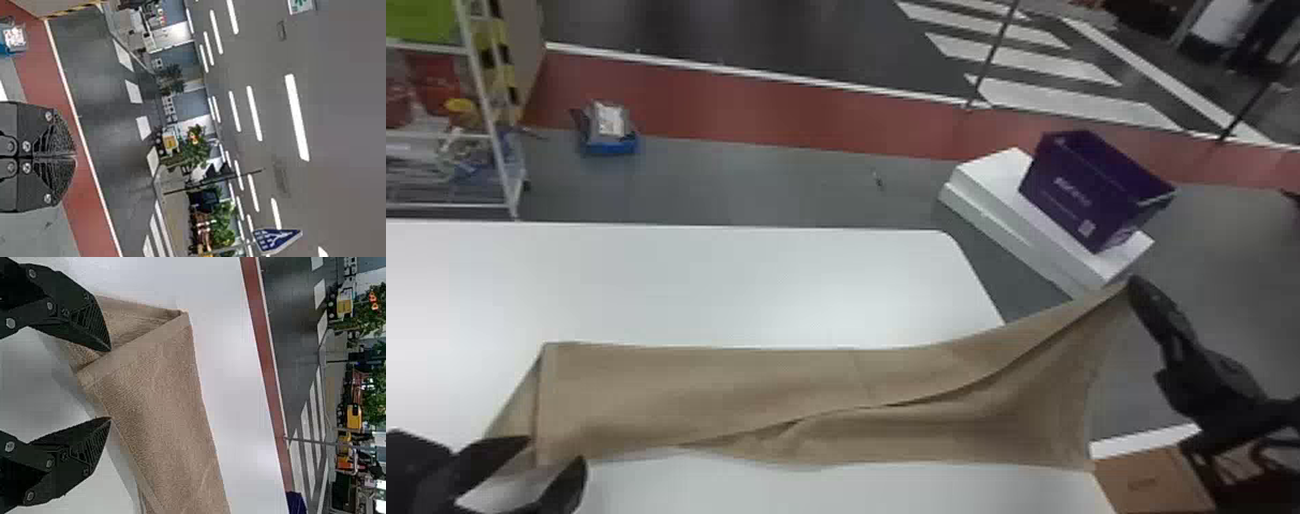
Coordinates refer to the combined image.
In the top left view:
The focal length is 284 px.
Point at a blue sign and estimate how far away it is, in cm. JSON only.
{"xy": [264, 235], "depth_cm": 313.6}
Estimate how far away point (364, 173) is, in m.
2.820
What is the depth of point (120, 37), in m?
7.287
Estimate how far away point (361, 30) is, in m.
2.305
